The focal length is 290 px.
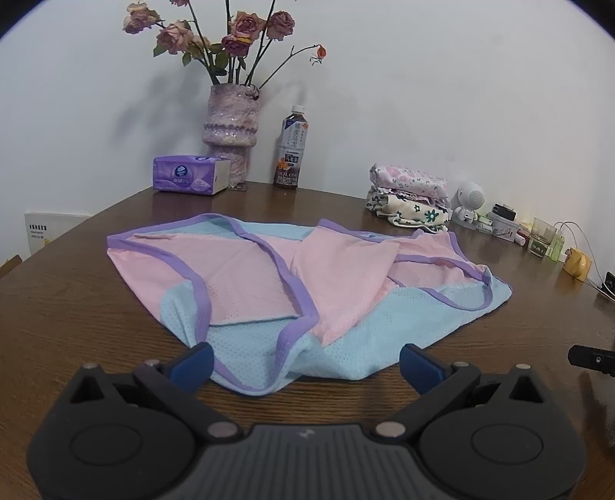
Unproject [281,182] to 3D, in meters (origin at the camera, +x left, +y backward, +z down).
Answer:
(0.062, -0.672, -0.233)

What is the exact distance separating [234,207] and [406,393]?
402 mm

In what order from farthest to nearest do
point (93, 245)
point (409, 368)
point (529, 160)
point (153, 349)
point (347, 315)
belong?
point (529, 160) → point (93, 245) → point (347, 315) → point (153, 349) → point (409, 368)

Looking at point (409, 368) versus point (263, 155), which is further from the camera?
point (263, 155)

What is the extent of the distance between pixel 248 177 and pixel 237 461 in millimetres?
759

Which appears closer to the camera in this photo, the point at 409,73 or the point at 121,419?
the point at 121,419

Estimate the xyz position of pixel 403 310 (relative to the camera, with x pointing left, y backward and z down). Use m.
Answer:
(-0.085, -0.243, 0.029)

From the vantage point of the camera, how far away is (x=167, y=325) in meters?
0.173

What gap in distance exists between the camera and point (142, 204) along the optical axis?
0.416m

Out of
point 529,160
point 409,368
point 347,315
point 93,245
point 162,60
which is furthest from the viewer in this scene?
point 529,160

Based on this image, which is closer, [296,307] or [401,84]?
[296,307]

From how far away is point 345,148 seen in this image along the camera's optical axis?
0.701 metres

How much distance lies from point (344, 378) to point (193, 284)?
136 millimetres

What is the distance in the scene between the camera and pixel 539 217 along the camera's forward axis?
0.788 metres

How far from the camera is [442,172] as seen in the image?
0.730 metres

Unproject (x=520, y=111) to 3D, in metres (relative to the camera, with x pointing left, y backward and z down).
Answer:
(-0.700, -0.618, -0.546)

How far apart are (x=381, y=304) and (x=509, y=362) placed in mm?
137

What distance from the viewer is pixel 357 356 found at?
0.185m

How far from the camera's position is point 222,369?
0.155 m

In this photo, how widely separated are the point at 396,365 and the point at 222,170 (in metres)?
0.492

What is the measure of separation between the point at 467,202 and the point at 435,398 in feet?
2.664

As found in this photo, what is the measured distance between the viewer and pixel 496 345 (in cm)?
22.7

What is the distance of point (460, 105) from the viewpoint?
2.077 feet
